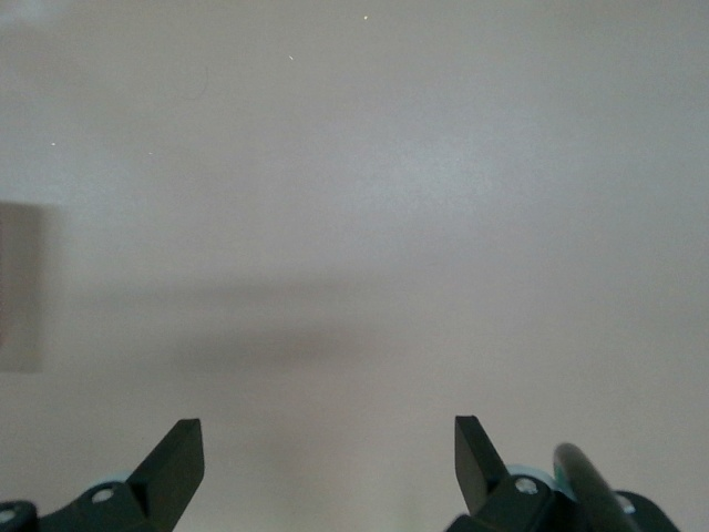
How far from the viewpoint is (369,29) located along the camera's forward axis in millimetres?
595

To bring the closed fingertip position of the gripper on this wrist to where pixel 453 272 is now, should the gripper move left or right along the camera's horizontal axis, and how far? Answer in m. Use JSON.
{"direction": "right", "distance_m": 0.152}

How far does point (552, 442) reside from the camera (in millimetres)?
654

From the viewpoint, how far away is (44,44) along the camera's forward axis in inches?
23.91

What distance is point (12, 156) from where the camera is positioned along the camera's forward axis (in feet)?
2.051

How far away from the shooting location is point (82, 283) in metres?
0.644

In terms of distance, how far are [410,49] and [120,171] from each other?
1.490 ft

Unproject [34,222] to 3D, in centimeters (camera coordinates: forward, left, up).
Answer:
(63.5, 48.3, 6.8)

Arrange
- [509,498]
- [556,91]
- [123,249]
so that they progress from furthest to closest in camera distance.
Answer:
[123,249] > [556,91] > [509,498]

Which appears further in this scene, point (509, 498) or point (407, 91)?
point (407, 91)

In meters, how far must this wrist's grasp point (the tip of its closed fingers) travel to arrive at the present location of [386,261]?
0.474

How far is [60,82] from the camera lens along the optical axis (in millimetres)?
612

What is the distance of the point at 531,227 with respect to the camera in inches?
24.40

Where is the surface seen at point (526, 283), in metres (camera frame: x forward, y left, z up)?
(0.629, -0.249, -0.023)

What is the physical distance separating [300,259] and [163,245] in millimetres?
206

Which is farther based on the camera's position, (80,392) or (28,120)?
(80,392)

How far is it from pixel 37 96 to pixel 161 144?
192 mm

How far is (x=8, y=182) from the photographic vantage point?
0.629 meters

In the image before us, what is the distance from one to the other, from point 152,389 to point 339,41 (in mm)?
588

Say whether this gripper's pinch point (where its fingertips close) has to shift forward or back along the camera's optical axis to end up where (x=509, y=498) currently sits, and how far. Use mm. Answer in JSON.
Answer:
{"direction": "back", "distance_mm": 62}

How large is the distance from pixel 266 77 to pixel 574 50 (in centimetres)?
43.3

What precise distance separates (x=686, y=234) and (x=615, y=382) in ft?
0.788

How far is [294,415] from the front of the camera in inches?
25.95

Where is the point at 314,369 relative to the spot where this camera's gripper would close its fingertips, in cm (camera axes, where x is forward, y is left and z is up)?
(48.7, 5.5, -9.5)

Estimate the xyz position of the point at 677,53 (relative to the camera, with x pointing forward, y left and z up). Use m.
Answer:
(0.589, -0.443, 0.297)

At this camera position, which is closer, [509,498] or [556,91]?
[509,498]

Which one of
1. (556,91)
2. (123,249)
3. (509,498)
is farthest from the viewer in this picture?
(123,249)
